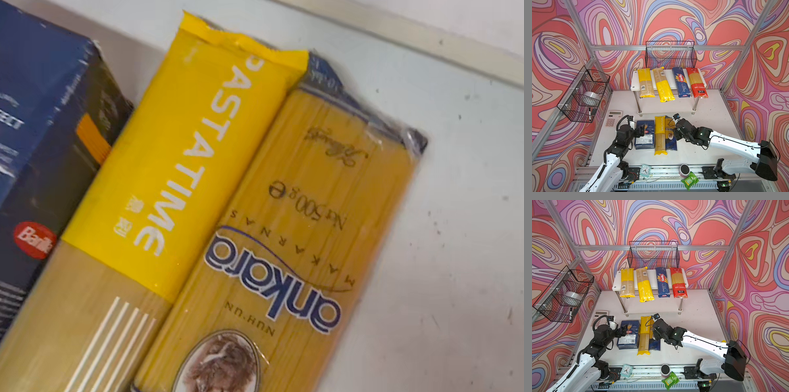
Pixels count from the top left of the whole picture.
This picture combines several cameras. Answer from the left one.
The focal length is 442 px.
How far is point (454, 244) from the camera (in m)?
0.24
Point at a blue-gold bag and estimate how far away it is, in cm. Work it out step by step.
Pixel: (263, 252)
Opposite edges: (175, 304), (320, 379)
Size in pixels = sqrt((320 - 175)^2 + (379 - 304)^2) = 163 px
Real size ≈ 8.1 cm
Depth = focal length * real size / size in pixels = 442 * 8.1 / 163 = 22.0 cm
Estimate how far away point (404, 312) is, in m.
0.24
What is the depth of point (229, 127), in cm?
24.7
